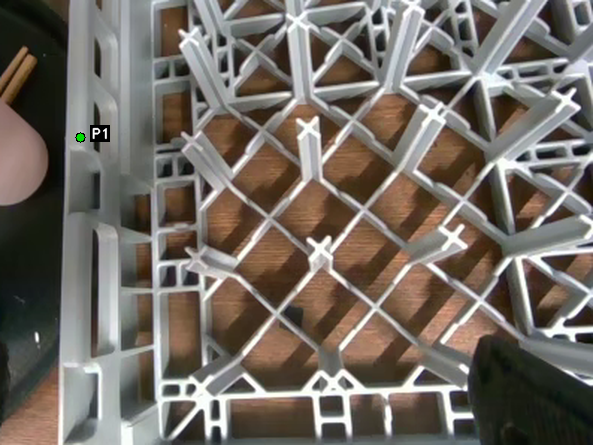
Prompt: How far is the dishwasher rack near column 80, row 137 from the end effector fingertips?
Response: Something like 16.0 centimeters.

